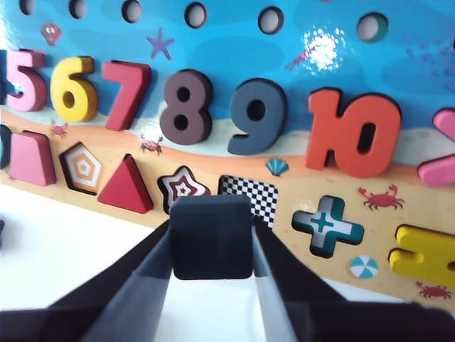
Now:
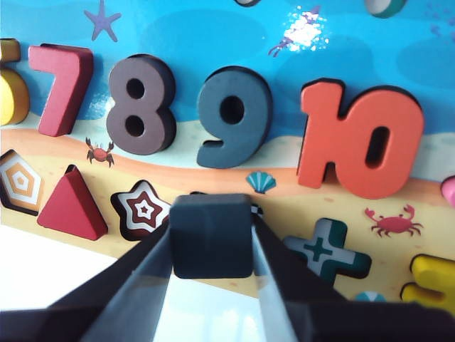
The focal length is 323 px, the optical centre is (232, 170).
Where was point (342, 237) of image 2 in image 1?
[341, 211]
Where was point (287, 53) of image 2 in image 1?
[299, 68]
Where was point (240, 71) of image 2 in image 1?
[263, 82]
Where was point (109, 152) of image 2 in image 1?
[159, 144]
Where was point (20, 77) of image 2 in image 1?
[92, 85]
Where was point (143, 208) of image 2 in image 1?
[182, 189]
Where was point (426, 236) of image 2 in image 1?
[407, 209]
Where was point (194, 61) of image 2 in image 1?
[228, 74]
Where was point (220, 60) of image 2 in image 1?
[248, 73]
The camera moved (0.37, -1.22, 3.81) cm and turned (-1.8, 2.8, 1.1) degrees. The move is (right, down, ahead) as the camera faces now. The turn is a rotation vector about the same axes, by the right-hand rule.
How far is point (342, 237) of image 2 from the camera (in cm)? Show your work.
In image 1: (341, 211)
Lens distortion: small
Corrected for the turn = (341, 211) rotated by (1.8, -2.8, -1.1) degrees = (324, 198)
Parallax in y = 198 − 237 = -39 px
Pixels from centre = 198 − 170 = 28 px
Depth = (focal length × move down − pixels from centre × move ahead) ÷ parallax = (323 × (-1.22) − 28 × 3.81) ÷ (-39) = (-394.06 − 106.68) ÷ (-39) = -500.74 ÷ (-39) = 12.8 cm
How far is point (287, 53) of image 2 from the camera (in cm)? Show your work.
In image 1: (299, 68)
Lens distortion: small
Corrected for the turn = (299, 68) rotated by (1.8, -2.8, -1.1) degrees = (281, 57)
Parallax in x = 281 − 287 = -6 px, too small to triangulate
Depth ≈ 11.4 cm
